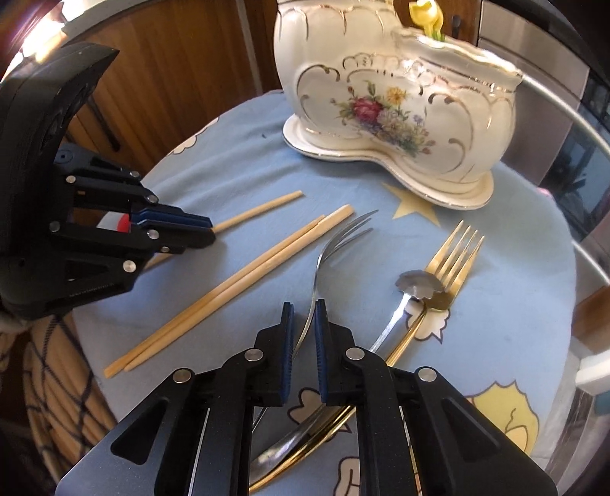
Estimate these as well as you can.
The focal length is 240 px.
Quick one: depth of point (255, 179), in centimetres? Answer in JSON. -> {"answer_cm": 18.1}
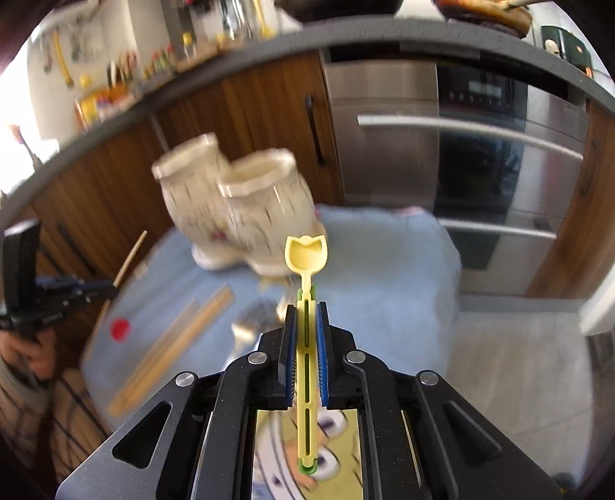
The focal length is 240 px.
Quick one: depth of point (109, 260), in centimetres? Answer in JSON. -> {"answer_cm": 41.8}
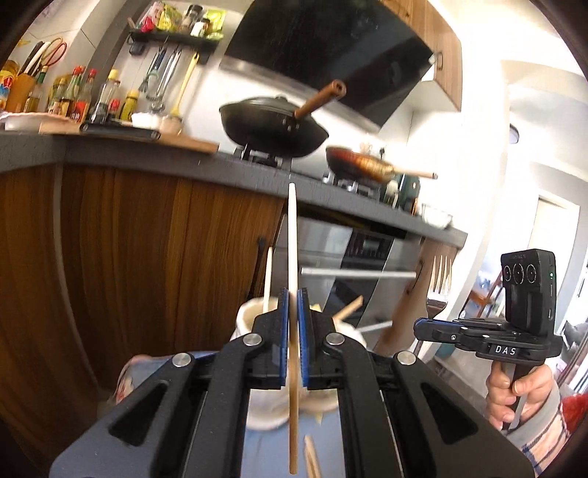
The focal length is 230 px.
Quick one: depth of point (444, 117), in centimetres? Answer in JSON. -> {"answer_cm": 101.3}
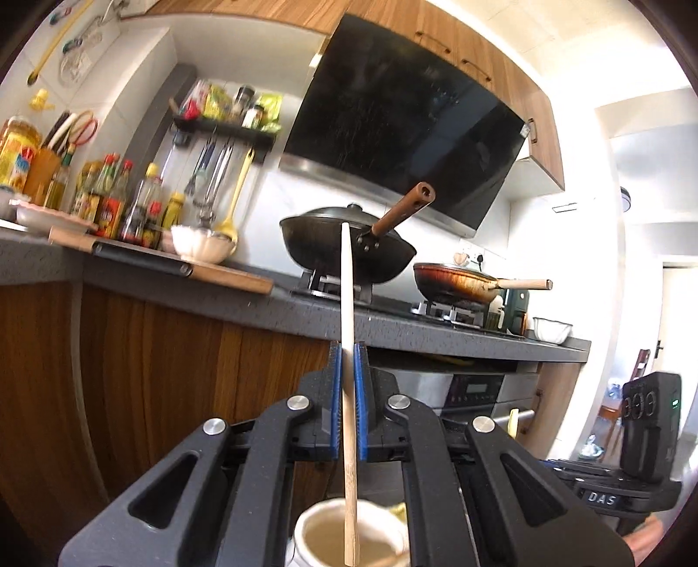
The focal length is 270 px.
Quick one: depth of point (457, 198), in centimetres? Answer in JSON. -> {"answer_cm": 100.6}
